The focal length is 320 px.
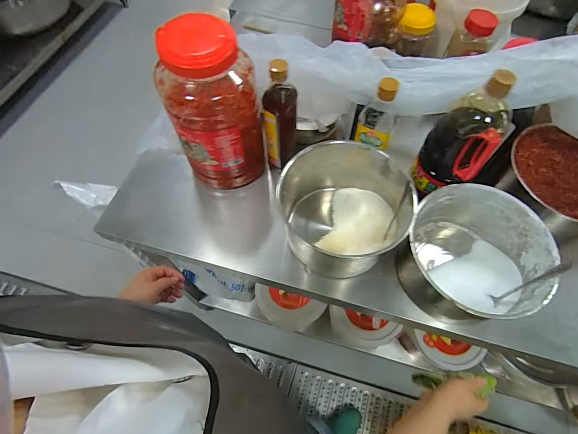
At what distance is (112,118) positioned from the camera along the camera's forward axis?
2461 millimetres

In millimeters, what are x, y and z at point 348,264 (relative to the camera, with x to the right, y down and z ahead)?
(105, 84, 542)

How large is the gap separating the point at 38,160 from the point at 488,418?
2819 mm

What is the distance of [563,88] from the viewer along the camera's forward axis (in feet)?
1.607

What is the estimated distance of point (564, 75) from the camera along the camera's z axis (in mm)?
492

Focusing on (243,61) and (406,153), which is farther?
(406,153)

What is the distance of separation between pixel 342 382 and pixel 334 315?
417 millimetres

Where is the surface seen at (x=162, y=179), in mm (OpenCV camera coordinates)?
(-279, -81, 729)

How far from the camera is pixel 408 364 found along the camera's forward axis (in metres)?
1.066

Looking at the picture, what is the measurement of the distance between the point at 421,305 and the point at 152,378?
501 mm

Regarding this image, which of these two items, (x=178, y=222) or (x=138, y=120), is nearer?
(x=178, y=222)

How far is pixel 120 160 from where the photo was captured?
2.428 m

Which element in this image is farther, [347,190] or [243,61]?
[347,190]

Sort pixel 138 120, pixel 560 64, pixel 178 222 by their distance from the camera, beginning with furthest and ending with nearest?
1. pixel 138 120
2. pixel 178 222
3. pixel 560 64

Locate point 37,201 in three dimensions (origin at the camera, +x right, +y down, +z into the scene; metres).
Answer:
(-1.483, -0.083, 1.978)

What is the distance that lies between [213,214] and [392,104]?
1.345 ft

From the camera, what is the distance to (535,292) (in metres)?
0.477

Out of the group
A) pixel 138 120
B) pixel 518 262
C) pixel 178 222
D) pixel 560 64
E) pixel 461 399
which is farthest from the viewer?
pixel 138 120

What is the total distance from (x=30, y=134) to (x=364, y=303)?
250.4 centimetres

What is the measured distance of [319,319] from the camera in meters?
1.024

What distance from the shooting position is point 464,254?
621 millimetres

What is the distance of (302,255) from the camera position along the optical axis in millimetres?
605

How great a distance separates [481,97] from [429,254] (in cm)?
30.2
